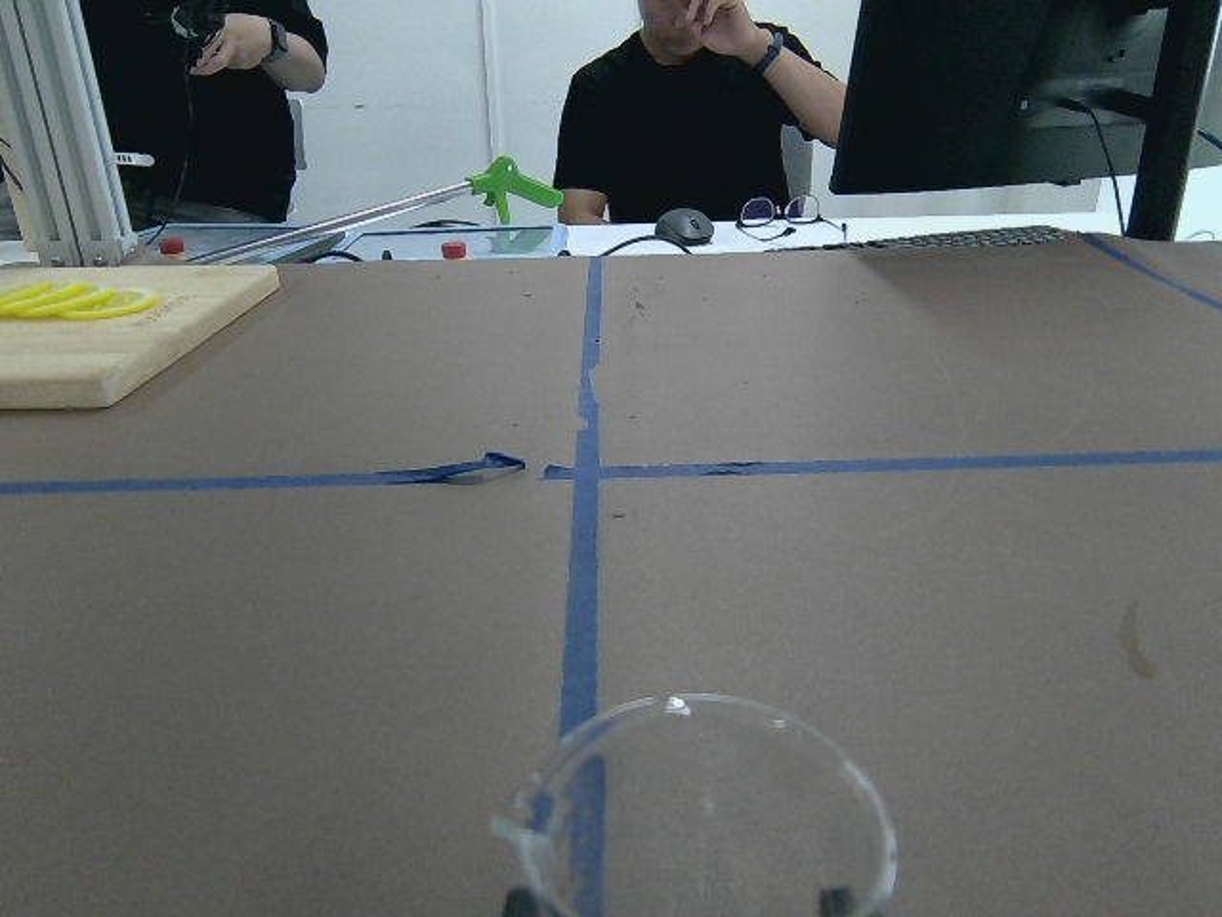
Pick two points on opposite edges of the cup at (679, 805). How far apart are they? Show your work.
Real size: about 8.7 cm
Edges: (508, 805), (883, 805)
Size in the image = 883 - 508 = 375 px
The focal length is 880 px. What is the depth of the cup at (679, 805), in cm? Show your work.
Depth = focal length * real size / size in the image = 880 * 8.7 / 375 = 20.4 cm
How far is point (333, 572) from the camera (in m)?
0.30
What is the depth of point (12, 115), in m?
0.64
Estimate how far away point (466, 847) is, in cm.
19.7
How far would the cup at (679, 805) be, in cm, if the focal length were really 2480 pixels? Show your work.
Depth = focal length * real size / size in the image = 2480 * 8.7 / 375 = 57.5 cm
